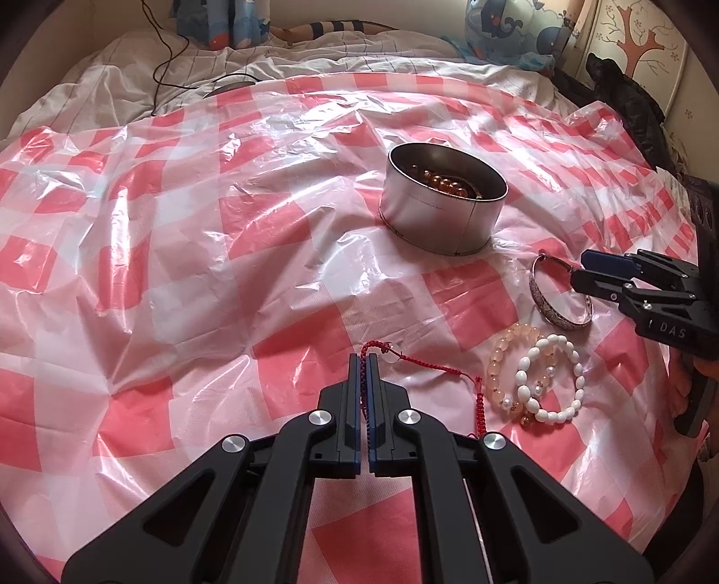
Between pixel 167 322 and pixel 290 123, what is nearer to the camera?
pixel 167 322

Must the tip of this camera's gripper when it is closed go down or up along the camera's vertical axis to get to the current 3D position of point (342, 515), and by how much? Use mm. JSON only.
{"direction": "down", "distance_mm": 65}

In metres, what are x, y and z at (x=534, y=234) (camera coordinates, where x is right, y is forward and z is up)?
(0.166, 0.218, 0.056)

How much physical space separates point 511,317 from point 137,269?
0.252 meters

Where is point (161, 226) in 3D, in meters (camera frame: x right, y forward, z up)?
(-0.143, 0.162, 0.049)

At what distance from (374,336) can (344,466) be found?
0.090 metres

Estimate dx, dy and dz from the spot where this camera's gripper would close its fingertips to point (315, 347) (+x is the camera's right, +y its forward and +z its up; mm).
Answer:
(-23, 20, 5)

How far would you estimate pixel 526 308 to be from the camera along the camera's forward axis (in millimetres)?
169

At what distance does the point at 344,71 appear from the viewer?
0.472 metres

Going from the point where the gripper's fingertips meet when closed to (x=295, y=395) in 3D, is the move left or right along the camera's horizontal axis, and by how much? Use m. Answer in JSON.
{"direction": "left", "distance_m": 0.030}

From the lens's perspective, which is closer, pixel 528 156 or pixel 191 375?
pixel 191 375

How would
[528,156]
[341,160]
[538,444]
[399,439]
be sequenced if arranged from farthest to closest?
[528,156] → [341,160] → [538,444] → [399,439]

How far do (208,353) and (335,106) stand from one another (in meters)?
0.321

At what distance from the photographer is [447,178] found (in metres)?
0.231

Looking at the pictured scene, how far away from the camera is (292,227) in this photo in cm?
17.6

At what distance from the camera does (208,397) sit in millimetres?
124

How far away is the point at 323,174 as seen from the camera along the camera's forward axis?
0.220m

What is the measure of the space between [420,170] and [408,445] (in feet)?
0.715

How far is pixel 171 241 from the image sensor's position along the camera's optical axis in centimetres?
15.4

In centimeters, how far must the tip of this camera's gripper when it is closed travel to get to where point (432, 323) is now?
5.3

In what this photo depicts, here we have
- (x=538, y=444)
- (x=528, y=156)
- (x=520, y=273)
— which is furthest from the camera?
(x=528, y=156)

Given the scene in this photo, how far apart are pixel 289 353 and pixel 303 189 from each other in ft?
0.416

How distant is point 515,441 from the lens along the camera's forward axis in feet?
0.411

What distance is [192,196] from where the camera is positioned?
181mm

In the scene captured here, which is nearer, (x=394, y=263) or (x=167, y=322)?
(x=167, y=322)

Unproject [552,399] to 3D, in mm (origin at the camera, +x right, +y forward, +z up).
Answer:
(128, 140, -69)

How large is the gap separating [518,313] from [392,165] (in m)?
0.134
